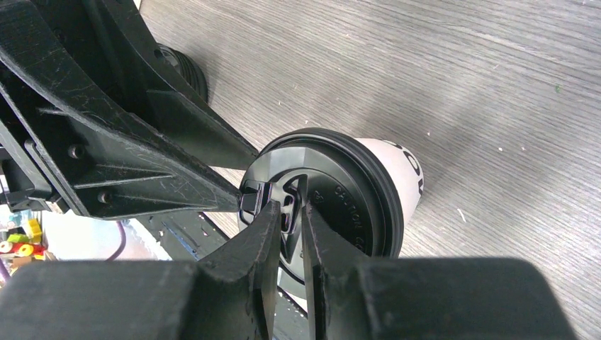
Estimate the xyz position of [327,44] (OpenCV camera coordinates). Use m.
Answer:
(0.025, -0.106, 0.250)

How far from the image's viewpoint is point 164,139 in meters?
0.144

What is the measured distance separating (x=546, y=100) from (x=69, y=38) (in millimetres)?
252

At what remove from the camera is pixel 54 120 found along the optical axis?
0.132 meters

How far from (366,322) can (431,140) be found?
205 millimetres

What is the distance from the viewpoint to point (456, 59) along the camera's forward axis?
0.199 m

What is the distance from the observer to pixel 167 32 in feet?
1.203

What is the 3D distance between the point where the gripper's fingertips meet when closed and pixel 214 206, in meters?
0.042

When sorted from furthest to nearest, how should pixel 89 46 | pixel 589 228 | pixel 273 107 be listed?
pixel 273 107, pixel 589 228, pixel 89 46

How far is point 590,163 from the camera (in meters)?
0.170

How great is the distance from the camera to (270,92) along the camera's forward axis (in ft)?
0.959

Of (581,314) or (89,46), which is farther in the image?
(581,314)

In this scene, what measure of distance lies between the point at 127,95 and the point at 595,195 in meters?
0.268

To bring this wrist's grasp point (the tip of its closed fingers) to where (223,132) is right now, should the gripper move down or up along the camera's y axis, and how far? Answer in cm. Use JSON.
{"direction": "up", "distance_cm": 4.1}

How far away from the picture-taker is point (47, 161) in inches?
5.43

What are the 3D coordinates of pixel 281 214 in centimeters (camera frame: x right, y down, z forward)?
(-0.7, 2.0, 15.2)

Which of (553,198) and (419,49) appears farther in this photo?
(419,49)

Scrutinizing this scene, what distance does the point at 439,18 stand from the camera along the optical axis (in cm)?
20.1

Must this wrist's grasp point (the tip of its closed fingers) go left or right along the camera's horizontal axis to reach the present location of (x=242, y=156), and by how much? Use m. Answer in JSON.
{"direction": "left", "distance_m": 0.029}

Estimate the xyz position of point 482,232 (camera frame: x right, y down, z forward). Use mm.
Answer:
(127, 40, 208)

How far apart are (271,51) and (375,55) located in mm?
101

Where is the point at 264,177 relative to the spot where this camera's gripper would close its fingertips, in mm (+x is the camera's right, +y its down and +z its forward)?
(-13, -16, 5)

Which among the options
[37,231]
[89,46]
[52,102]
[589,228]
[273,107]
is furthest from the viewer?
[37,231]

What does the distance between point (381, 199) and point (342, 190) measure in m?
0.017

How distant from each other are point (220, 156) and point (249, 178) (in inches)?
1.41

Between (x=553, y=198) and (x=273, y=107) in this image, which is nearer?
(x=553, y=198)

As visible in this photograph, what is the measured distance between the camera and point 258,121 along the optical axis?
1.008 ft
